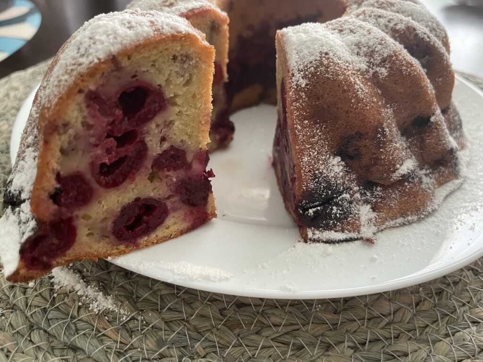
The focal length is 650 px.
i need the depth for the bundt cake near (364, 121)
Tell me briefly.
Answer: About 27.6 centimeters from the camera.
